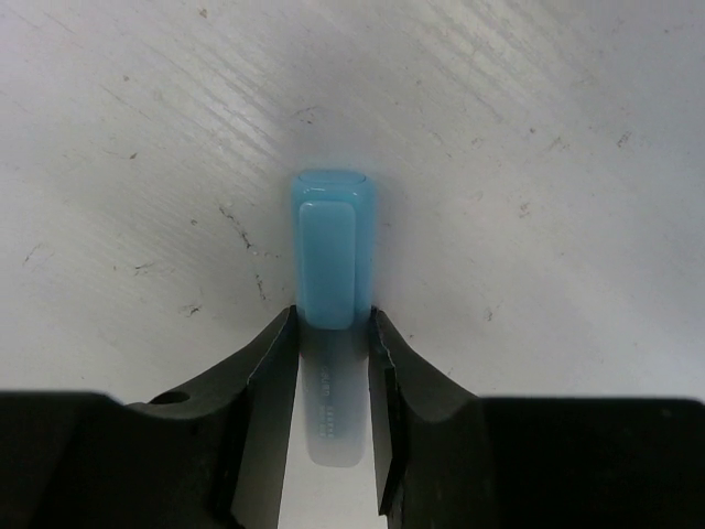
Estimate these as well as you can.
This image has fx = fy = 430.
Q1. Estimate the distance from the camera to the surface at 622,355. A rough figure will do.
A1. Roughly 16 centimetres.

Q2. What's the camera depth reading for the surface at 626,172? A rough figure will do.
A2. Roughly 12 centimetres.

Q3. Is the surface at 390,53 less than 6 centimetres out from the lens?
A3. No.

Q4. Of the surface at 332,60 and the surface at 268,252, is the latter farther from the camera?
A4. Yes.

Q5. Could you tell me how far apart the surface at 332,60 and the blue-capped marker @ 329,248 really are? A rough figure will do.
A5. Roughly 5 centimetres.

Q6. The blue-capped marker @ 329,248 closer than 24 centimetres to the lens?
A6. Yes.

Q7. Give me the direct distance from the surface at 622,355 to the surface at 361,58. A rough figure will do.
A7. Roughly 14 centimetres.

